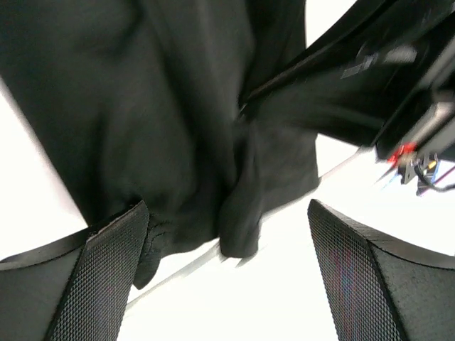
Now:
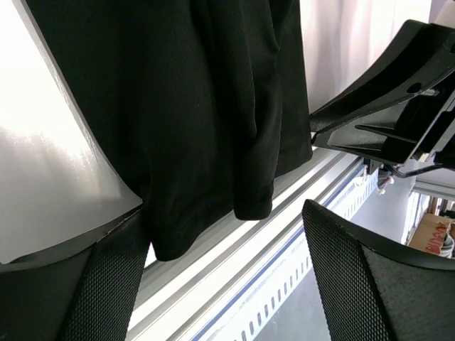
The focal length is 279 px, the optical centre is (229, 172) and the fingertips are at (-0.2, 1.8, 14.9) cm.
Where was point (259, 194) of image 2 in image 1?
[244, 233]
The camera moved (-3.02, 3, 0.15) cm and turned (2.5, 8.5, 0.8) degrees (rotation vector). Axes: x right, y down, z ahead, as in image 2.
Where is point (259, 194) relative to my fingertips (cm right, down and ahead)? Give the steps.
Match in image 1: (244, 233)
Lens distortion: small
Without the rotation = (244, 233) rotated by (-2.5, -8.5, -0.8) degrees = (203, 246)
Disparity in x = 203 - 259 = -56 px
Pixels from centre = 203 - 229 = -26 px
Depth = (focal length * move right - pixels from centre * move ahead) / disparity = (279 * (-3.02) - (-26) * 0.15) / (-56) = (-842.58 - (-3.9)) / (-56) = -838.68 / (-56) = 15.0 cm
Right of the camera = (x - centre x) * depth / focal length = (259 - 229) * 15.0 / 279 = 1.6 cm
Down from the camera = (y - centre y) * depth / focal length = (194 - 172) * 15.0 / 279 = 1.2 cm
From the fingertips = (right, down, depth) - fingertips = (1.6, 1.2, 15.0) - (-0.2, 1.8, 14.9) = (1.8, -0.6, 0.1) cm
Between the fingers? maybe
